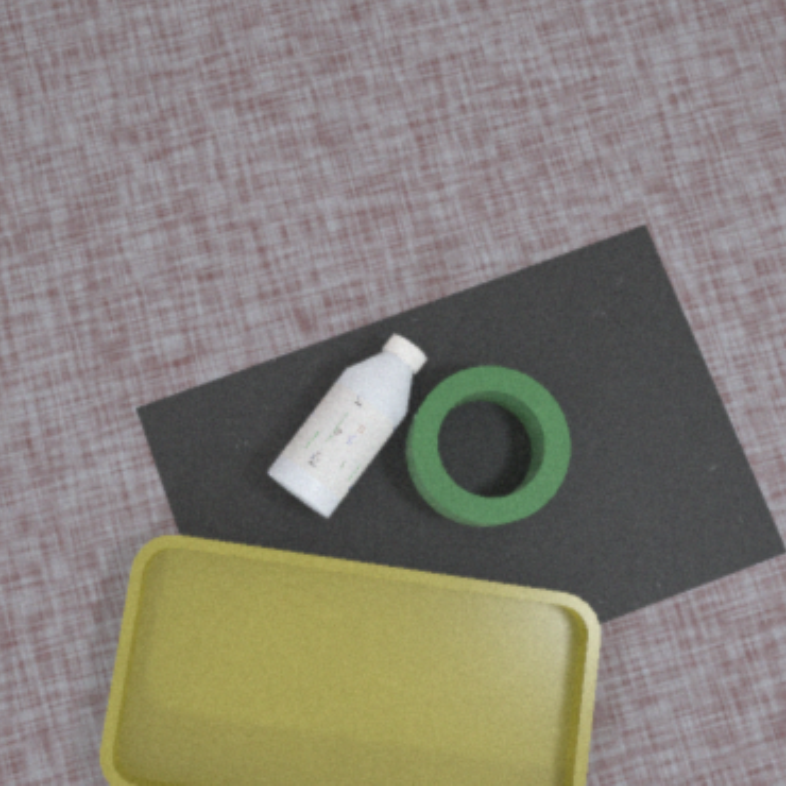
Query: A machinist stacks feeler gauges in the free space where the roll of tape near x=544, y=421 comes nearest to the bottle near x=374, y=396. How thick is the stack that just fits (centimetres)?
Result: 0.7
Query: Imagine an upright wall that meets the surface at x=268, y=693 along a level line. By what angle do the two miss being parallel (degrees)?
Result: 90
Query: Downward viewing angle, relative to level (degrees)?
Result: 80
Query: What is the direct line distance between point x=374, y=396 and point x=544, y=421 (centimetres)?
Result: 12.1
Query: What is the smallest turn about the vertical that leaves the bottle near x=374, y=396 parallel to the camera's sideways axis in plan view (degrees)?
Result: 53
